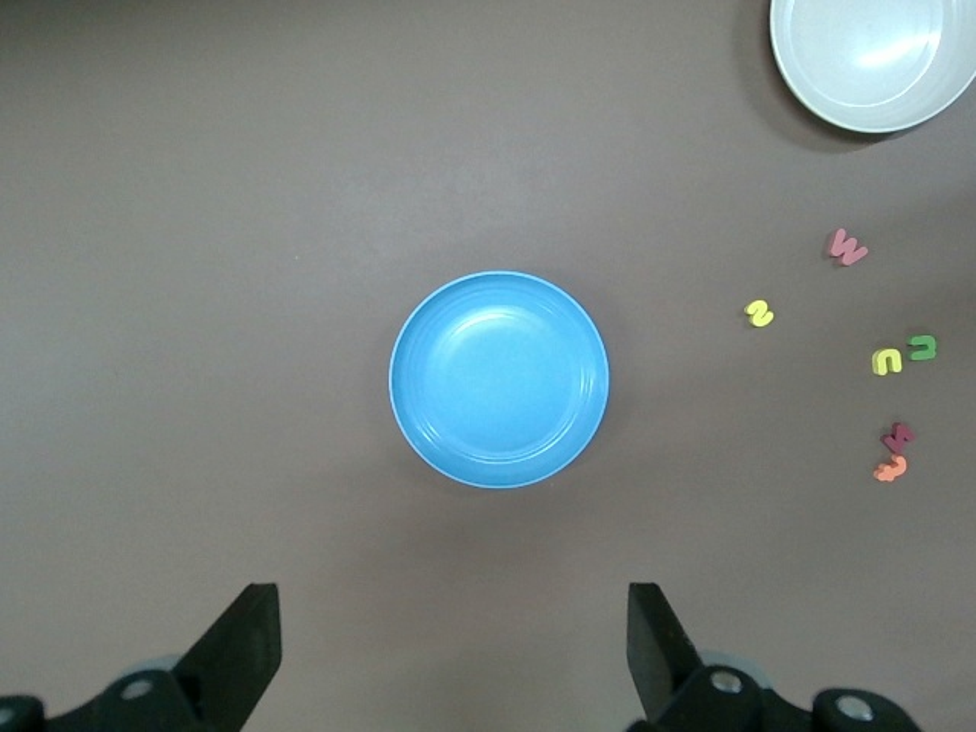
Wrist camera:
In gripper coordinates, the offset from the fingertips to the blue plate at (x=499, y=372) is 0.016 meters to the right, 0.028 meters up and 0.388 meters forward.
